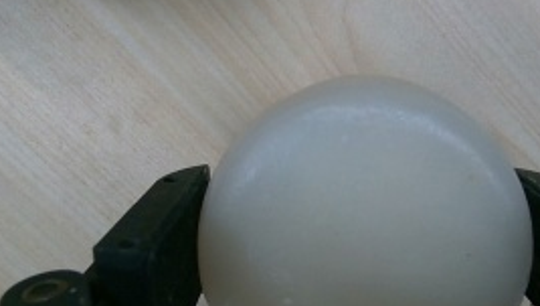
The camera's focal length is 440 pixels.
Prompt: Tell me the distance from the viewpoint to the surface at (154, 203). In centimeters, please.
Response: 8.1 centimeters.

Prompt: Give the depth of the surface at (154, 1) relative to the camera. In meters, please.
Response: 0.145 meters.

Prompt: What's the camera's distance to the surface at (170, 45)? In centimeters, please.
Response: 14.7 centimeters.

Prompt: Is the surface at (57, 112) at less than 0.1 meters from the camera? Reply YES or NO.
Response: NO.

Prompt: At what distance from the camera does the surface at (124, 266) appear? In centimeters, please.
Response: 6.7 centimeters.

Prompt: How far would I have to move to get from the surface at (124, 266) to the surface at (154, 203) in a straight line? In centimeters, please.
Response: 1.6 centimeters.

